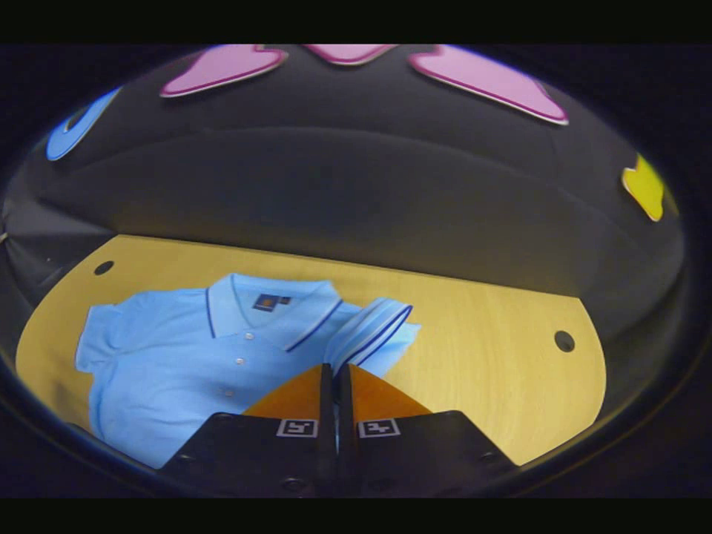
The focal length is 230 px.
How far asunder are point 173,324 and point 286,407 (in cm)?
26.5

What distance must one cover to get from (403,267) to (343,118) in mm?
262

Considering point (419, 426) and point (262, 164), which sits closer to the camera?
point (419, 426)

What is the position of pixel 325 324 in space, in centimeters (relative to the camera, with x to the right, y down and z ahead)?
(-3.6, 7.7, 25.9)

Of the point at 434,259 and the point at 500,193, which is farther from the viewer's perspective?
the point at 434,259

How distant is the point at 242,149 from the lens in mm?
192

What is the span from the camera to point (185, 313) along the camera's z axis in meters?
0.24

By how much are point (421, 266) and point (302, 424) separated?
0.32 meters

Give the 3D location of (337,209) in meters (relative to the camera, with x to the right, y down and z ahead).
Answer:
(-0.021, -0.081, 0.270)

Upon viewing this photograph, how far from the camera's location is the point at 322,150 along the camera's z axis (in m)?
0.20

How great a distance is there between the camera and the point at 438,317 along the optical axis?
0.30 meters

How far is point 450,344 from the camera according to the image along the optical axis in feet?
0.87

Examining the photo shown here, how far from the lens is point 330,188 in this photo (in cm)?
24.2

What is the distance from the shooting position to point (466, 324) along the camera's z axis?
29.7 centimetres

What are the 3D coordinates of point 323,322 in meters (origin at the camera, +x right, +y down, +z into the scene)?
(-0.038, 0.075, 0.262)

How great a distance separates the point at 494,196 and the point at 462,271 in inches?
6.44

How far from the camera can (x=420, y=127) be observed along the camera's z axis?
158mm

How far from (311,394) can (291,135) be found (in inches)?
9.66

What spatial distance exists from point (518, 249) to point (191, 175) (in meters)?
0.48

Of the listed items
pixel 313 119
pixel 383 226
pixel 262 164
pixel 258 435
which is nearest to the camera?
pixel 258 435

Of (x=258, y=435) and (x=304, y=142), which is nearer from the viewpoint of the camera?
(x=258, y=435)

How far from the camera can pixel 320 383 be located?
10.7cm

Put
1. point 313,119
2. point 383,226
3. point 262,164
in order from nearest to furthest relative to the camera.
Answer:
1. point 313,119
2. point 262,164
3. point 383,226
